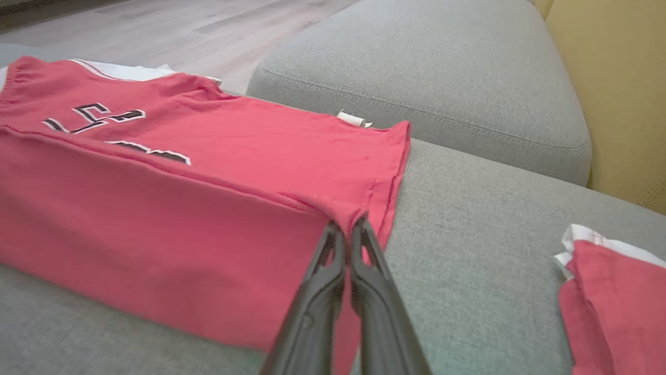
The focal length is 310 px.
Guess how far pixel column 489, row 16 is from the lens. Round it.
75 cm
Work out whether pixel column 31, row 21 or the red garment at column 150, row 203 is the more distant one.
pixel column 31, row 21
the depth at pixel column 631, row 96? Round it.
40 cm
